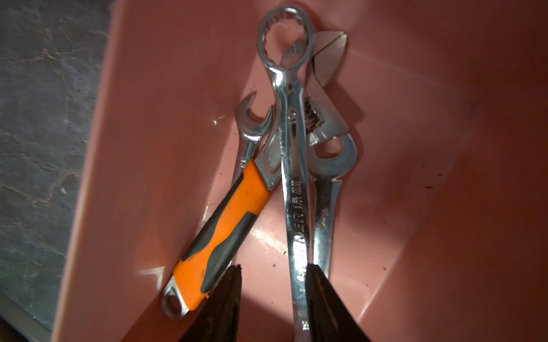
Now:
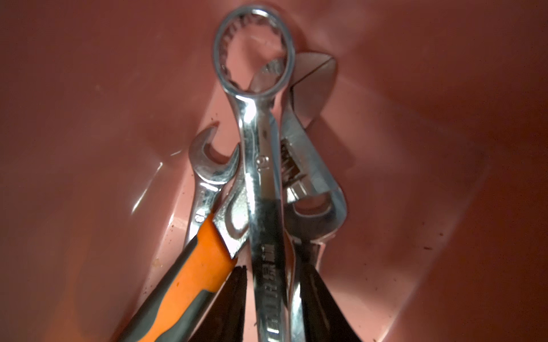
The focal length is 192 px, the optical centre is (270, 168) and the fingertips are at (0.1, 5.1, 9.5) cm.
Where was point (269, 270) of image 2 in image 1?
[297, 201]
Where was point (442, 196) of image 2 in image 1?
[440, 142]
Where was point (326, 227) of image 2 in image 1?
[340, 168]
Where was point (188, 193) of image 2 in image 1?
[233, 148]
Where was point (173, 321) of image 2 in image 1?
[226, 235]
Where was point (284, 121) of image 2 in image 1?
[308, 83]
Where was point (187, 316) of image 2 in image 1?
[236, 232]
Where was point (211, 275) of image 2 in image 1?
[254, 201]
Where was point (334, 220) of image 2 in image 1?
[347, 162]
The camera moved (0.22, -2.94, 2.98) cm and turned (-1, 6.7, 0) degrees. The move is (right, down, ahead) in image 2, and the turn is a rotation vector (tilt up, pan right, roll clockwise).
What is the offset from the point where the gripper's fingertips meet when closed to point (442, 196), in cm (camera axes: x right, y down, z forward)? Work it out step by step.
Same point in image 1: (440, 142)
Lens distortion: small
With the camera's turn undone = (440, 142) rotated by (1, -6.7, 0) degrees = (404, 141)
Disparity in y = 141 - 196 = -55 px
Pixels from centre = 141 - 168 = -27 px
Depth = (focal length × move down - pixels from centre × move ahead) / disparity = (192 × (-2.94) - (-27) × 2.98) / (-55) = (-564.48 - (-80.46)) / (-55) = -484.02 / (-55) = 8.8 cm
Right of the camera = (x - centre x) × depth / focal length = (442 - 270) × 8.8 / 192 = 7.9 cm
Down from the camera = (y - centre y) × depth / focal length = (196 - 168) × 8.8 / 192 = 1.3 cm
From the fingertips = (right, down, depth) - fingertips = (7.9, 1.3, 8.8) - (0.1, 5.1, 9.5) = (7.8, -3.8, -0.7) cm
Between the fingers? no
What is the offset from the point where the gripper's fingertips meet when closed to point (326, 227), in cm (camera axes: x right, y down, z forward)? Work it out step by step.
Same point in image 1: (340, 168)
Lens distortion: small
With the camera's turn undone = (340, 168) rotated by (1, -6.7, 0) degrees = (316, 165)
Disparity in y = 165 - 227 = -62 px
Pixels from centre = 165 - 168 = -3 px
Depth = (focal length × move down - pixels from centre × move ahead) / disparity = (192 × (-2.94) - (-3) × 2.98) / (-62) = (-564.48 - (-8.94)) / (-62) = -555.54 / (-62) = 9.0 cm
Right of the camera ≈ 2.6 cm
Down from the camera ≈ 2.5 cm
From the fingertips = (right, down, depth) - fingertips = (2.6, 2.5, 9.0) - (0.1, 5.1, 9.5) = (2.5, -2.6, -0.5) cm
Between the fingers? no
